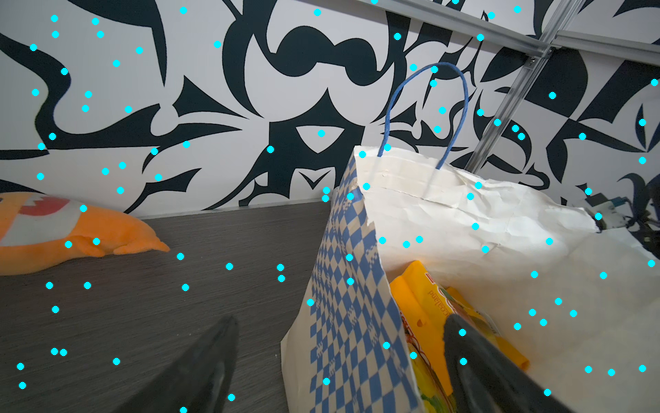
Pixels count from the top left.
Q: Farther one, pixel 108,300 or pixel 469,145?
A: pixel 469,145
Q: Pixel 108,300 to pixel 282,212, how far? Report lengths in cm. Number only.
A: 30.2
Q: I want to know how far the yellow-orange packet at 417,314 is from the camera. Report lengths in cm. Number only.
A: 28.9
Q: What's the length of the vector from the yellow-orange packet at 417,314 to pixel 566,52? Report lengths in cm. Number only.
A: 76.3
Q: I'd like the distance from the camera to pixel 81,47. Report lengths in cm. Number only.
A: 30.5
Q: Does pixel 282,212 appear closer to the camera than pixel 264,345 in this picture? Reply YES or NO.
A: NO
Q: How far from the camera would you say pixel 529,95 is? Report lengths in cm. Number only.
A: 67.8
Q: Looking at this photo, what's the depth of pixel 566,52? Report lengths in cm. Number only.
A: 60.0
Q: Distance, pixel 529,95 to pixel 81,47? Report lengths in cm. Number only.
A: 98.4
